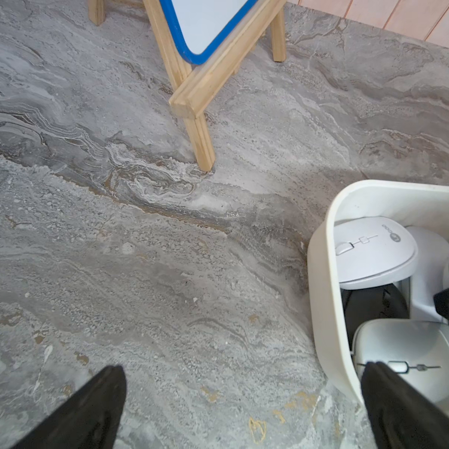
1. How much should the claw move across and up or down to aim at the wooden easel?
33 millimetres left, 94 millimetres up.
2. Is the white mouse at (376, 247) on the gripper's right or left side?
Right.
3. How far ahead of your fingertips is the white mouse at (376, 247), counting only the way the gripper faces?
114 millimetres.
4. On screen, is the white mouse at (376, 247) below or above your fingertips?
Above.
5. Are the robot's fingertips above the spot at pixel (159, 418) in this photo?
Yes.
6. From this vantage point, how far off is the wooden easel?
173 millimetres.
